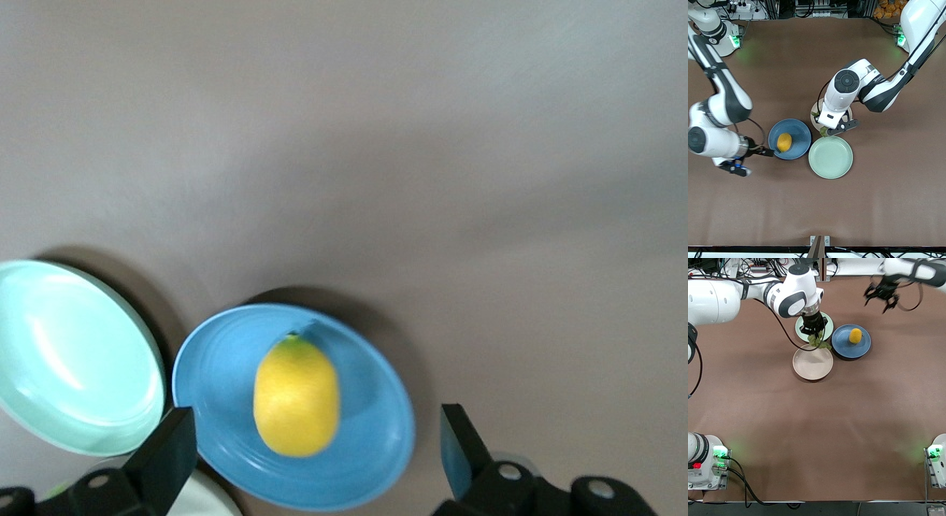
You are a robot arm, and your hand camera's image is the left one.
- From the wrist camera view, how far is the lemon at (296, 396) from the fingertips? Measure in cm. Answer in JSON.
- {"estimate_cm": 12.9}
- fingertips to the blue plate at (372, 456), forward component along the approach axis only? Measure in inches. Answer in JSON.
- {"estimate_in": 6.4}
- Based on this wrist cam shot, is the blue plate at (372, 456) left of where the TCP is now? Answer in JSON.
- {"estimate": false}
